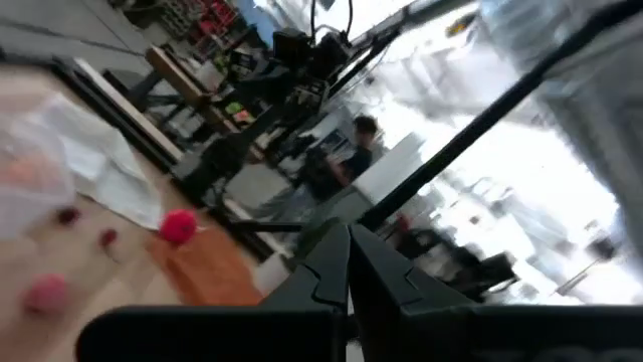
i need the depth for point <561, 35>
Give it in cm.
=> Its depth is about 194 cm.
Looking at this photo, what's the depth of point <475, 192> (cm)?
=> Point <475, 192> sits about 378 cm away.
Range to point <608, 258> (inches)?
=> Depth: 116 in.
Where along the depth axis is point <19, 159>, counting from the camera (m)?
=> 0.38 m or so.
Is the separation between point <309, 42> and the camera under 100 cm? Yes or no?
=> yes
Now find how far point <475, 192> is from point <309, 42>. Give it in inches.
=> Roughly 145 in.
